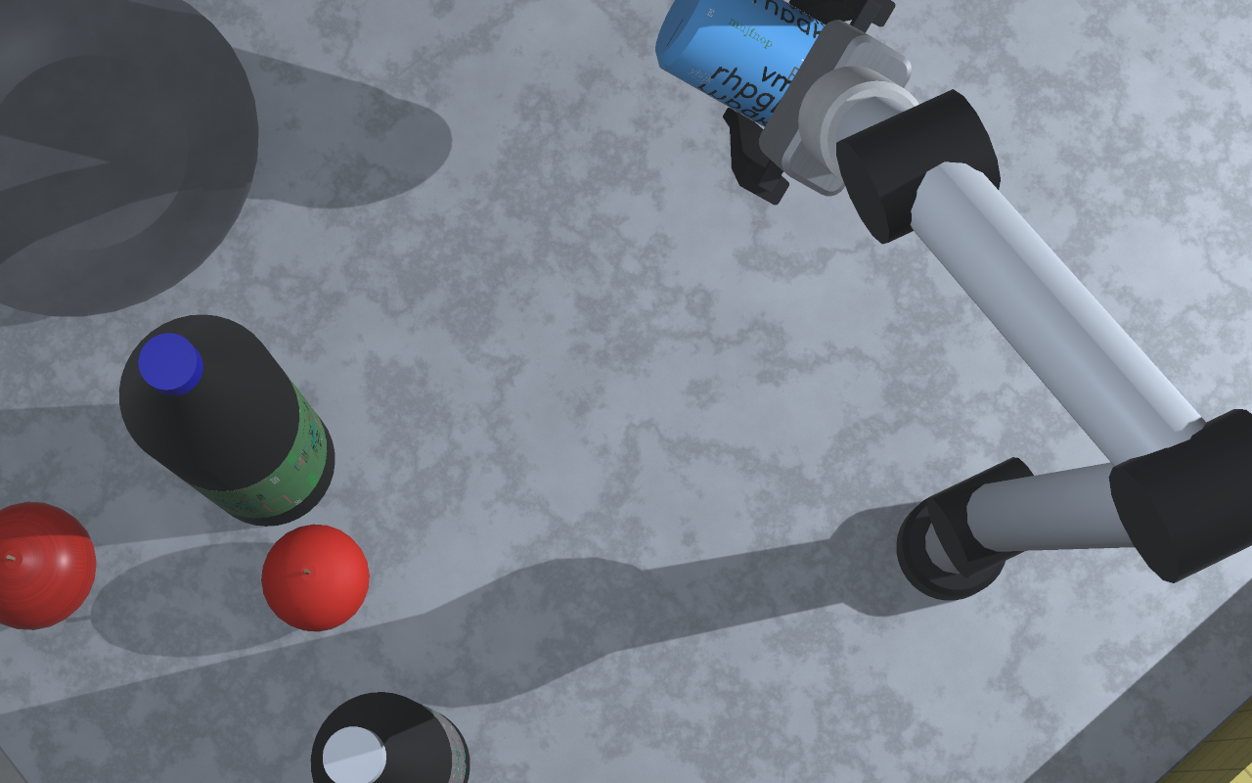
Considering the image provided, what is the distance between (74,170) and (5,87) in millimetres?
78

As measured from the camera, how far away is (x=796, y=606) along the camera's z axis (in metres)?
1.311

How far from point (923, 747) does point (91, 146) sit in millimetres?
693

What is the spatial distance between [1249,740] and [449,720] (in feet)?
1.635

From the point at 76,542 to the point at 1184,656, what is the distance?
72.1 centimetres

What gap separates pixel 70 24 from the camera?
4.516 feet

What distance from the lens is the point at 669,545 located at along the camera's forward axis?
4.326ft

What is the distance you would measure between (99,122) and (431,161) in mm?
231

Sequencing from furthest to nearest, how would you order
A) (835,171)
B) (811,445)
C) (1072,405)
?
(811,445), (835,171), (1072,405)

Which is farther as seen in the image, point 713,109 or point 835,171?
point 713,109

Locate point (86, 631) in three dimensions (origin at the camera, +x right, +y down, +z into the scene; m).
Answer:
(-0.354, 0.158, 1.304)

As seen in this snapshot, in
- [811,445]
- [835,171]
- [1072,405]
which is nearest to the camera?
[1072,405]

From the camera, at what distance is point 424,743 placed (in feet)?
3.569

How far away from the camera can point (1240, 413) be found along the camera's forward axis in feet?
2.644

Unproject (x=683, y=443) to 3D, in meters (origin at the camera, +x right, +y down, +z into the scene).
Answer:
(0.038, 0.035, 1.332)

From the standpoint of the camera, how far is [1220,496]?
78.5 cm

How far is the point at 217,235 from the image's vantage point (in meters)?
1.334

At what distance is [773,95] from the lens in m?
1.166

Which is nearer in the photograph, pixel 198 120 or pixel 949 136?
pixel 949 136

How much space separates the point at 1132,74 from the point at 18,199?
30.49 inches

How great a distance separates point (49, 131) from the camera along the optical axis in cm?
136.8

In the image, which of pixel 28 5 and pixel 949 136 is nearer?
pixel 949 136

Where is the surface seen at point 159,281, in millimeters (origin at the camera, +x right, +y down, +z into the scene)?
(-312, -74, 1329)
